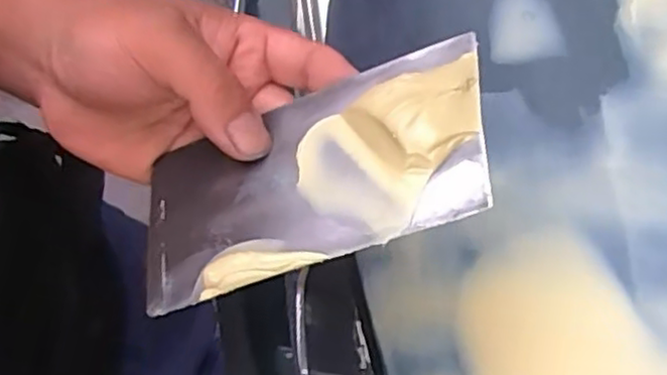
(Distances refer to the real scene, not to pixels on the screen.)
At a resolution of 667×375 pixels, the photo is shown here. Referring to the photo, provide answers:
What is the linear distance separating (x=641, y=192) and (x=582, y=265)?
38mm

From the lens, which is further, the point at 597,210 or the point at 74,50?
the point at 597,210

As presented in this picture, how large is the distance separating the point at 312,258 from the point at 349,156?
0.132 ft

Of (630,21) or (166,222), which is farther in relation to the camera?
(630,21)

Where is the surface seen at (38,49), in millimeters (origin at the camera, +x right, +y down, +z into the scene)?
(-117, -55, 281)

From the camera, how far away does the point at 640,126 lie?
0.298 m

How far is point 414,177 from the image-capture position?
0.235 metres

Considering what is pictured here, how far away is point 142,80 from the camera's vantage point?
10.17 inches

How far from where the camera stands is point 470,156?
0.232 m

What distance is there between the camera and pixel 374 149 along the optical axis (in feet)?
0.808

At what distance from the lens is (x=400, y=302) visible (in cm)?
35.1

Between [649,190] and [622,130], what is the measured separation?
0.028 metres

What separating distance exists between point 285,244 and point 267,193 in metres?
0.026

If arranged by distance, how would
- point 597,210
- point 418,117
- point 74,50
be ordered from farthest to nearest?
point 597,210, point 74,50, point 418,117

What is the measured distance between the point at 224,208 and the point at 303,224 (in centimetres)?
3.7

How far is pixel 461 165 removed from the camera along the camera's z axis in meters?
0.232

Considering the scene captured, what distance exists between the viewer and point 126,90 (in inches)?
10.30

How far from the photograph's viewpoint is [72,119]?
288 millimetres

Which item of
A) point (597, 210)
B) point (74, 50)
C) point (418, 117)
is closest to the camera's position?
point (418, 117)

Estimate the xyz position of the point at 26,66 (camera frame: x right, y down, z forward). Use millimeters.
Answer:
(-127, -50, 293)

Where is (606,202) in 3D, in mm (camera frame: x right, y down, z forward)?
(113, 6, 293)

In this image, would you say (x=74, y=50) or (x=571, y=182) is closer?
(x=74, y=50)

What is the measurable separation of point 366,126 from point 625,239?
0.394 ft
